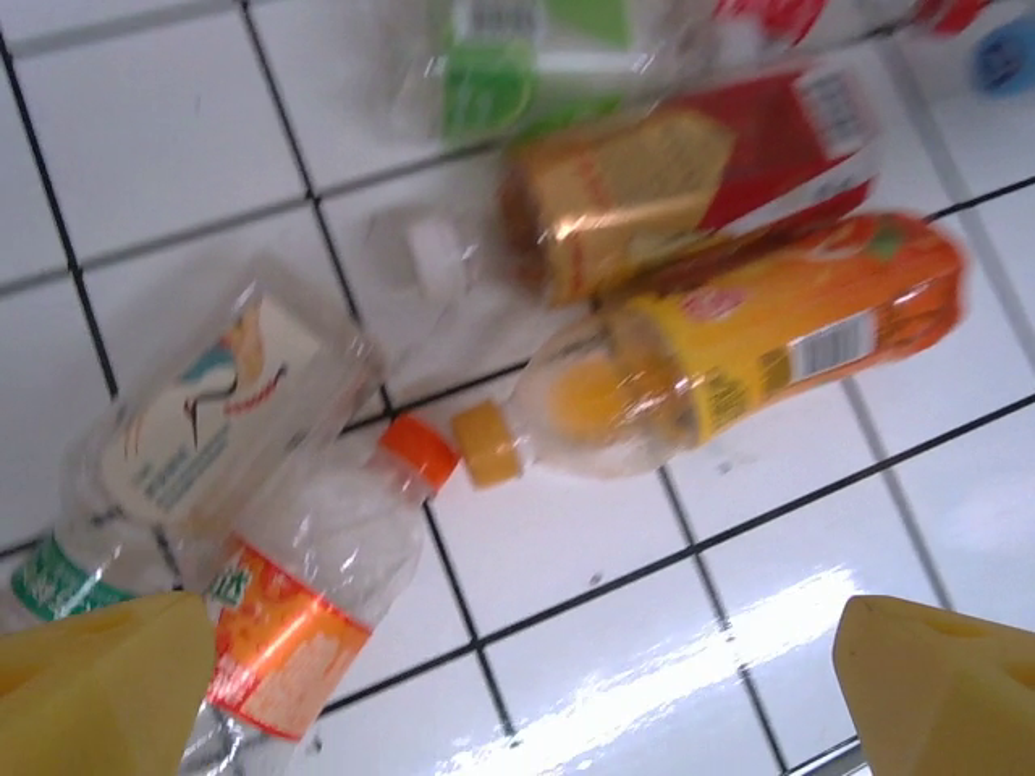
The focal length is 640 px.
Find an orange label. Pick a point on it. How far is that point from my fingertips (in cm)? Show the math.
Where the fingertips would meet: at (523, 624), depth ≈ 9.4 cm
Orange label: at (285, 645), depth ≈ 19.7 cm
Ahead = object depth − fingertip depth = 19.7 − 9.4 = 10.3 cm
Right of the fingertips ≈ -7.2 cm
Down from the fingertips ≈ 4.4 cm
Total distance = √(ahead² + right² + down²) = √(10.3² + (-7.2)² + 4.4²) = 13.3 cm
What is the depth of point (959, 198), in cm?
31.8
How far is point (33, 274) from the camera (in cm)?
25.5
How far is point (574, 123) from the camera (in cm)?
24.0
